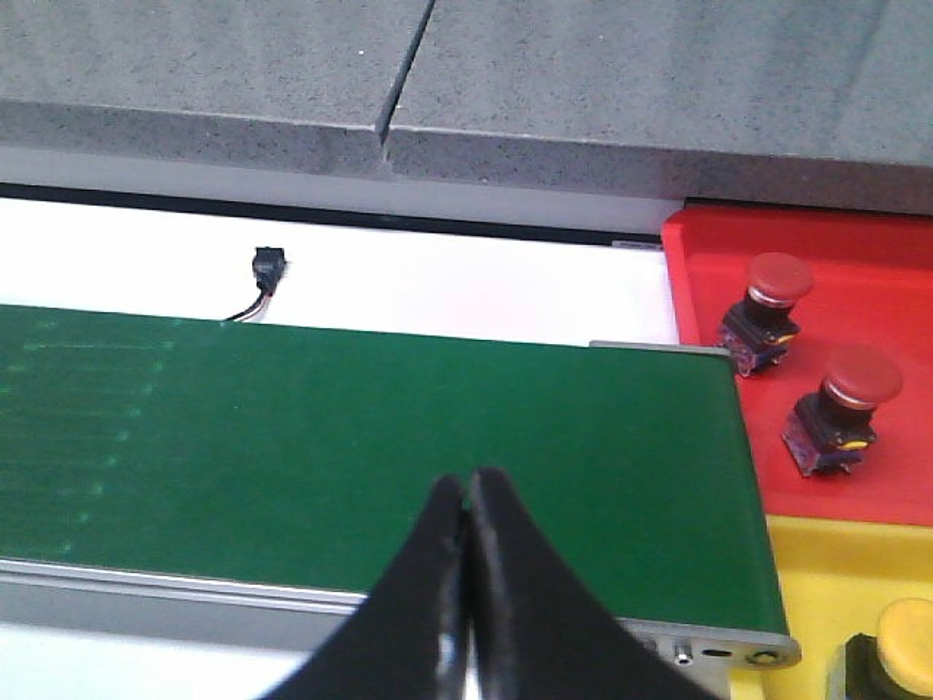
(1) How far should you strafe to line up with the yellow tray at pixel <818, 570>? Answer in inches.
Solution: Should be 7.1 inches to the right.
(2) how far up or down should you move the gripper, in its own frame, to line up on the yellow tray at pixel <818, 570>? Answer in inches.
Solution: You'd move 6.9 inches down.
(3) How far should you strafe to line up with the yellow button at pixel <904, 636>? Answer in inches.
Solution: Should be 6.6 inches to the right.
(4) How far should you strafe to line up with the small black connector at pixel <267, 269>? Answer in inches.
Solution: Should be 5.8 inches to the left.
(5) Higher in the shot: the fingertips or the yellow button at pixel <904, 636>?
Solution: In the shot, the fingertips appear higher than the yellow button at pixel <904, 636>.
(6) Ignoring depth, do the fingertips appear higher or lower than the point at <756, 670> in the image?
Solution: In the image, the fingertips appear higher than the point at <756, 670>.
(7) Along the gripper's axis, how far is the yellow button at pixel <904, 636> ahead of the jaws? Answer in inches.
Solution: Still 4.9 inches.
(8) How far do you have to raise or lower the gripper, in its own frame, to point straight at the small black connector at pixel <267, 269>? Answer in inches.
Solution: Move 2.7 inches down.
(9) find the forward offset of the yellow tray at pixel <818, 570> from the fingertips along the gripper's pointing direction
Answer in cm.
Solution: Something like 21.1 centimetres.
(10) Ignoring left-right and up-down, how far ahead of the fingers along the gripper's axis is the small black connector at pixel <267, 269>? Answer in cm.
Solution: I'd say 40.3 centimetres.
